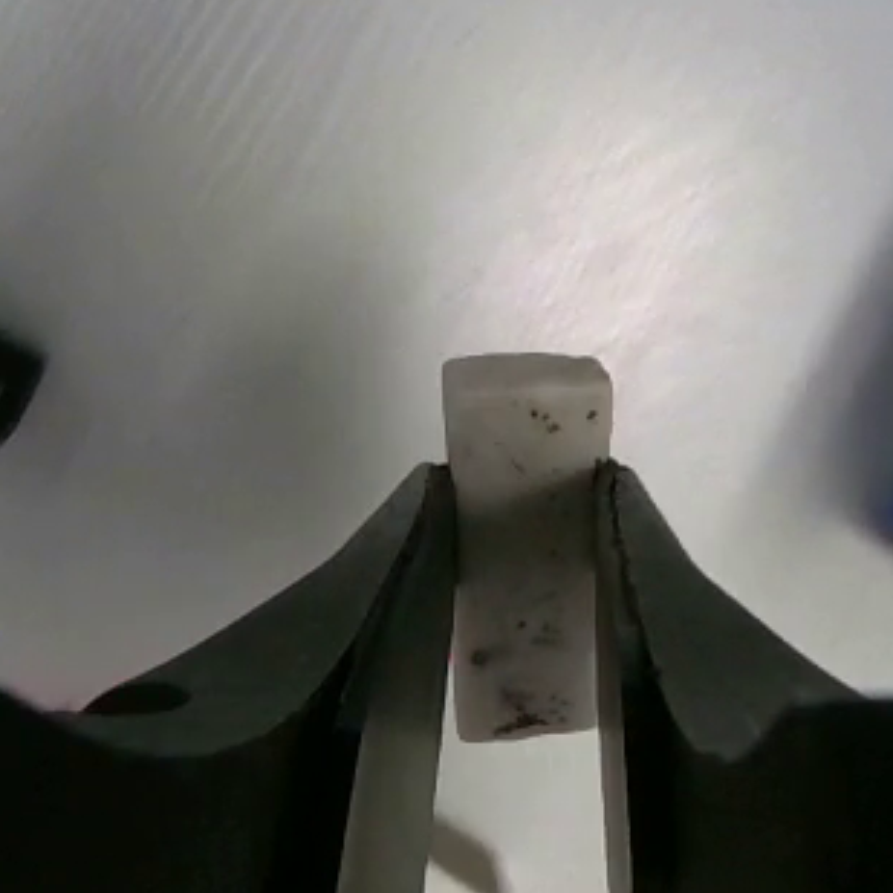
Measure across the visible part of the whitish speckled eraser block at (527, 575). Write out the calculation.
Physical span ≈ 5.5 cm
Edge pixels: (527, 356), (527, 735)
Span in the image = 735 - 356 = 379 px
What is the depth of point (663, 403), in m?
0.283
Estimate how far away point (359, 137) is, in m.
0.263
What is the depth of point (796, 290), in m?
0.286
